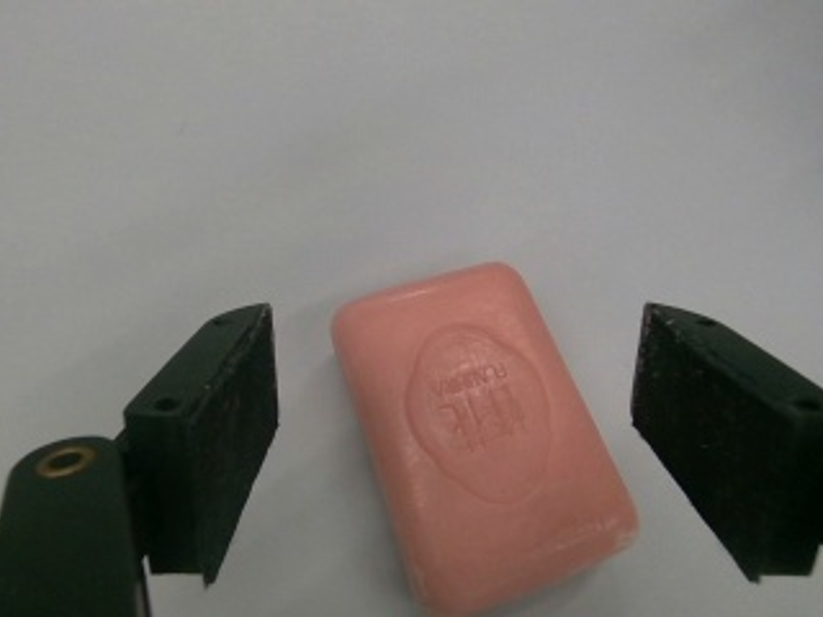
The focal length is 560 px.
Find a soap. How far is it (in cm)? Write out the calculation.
Position in the image: (510, 507)
Endpoints: (432, 279), (535, 586)
Size in the image = sqrt((535 - 432)^2 + (586 - 279)^2) = 324 px
True size: about 7.4 cm
Distance from the camera = focal length * true size / size in the image = 560 * 7.4 / 324 = 12.8 cm
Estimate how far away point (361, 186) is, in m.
0.190
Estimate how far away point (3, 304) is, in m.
0.166
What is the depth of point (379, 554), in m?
0.140
